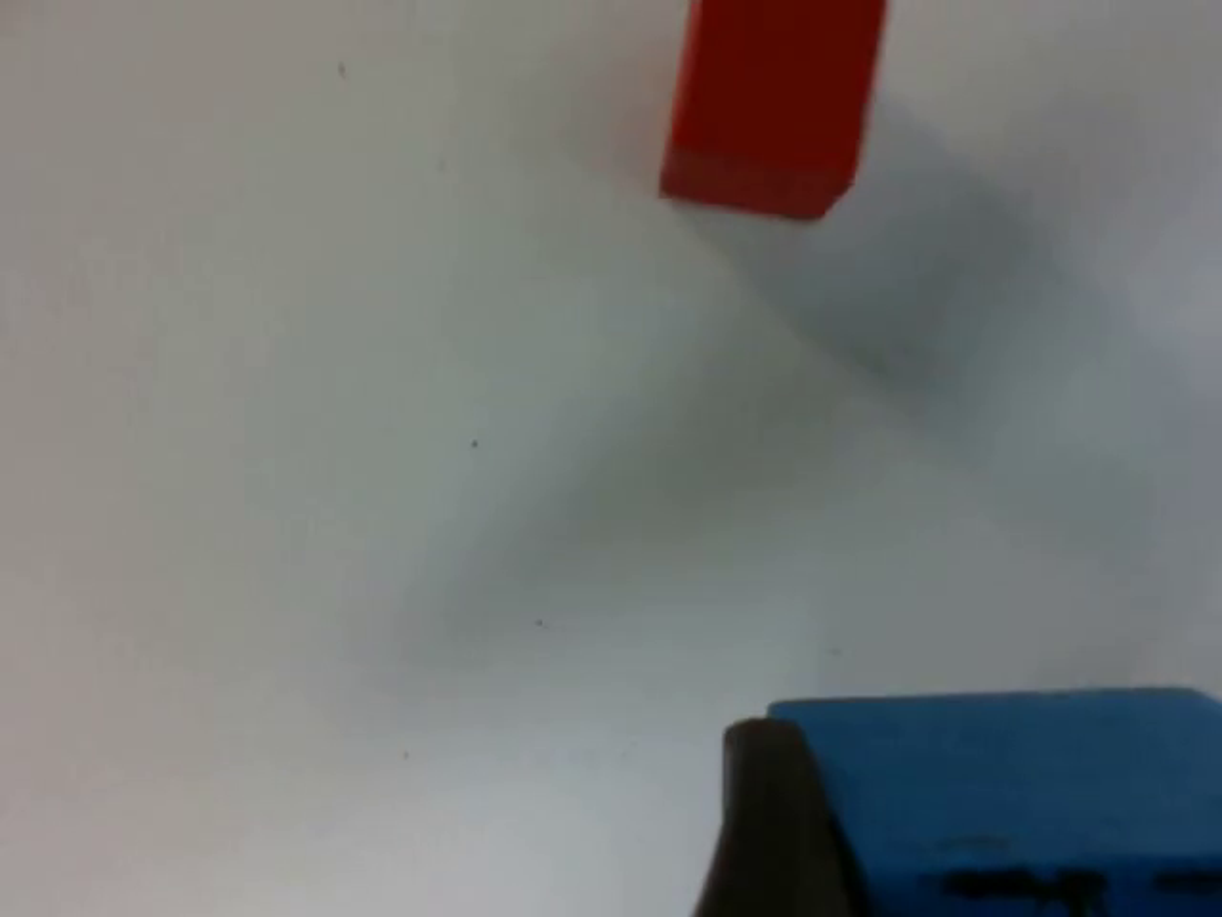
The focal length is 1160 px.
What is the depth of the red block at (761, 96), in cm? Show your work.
Actual size ≈ 2.7 cm
Opposite edges: (680, 82), (866, 114)
Size in pixels = √((866 - 680)² + (114 - 82)²) = 189 px
Depth = focal length · actual size / size in pixels = 1160 · 2.7 / 189 = 16.6 cm
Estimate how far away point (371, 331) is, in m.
0.196
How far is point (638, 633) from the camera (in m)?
0.200
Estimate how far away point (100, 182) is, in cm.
19.3
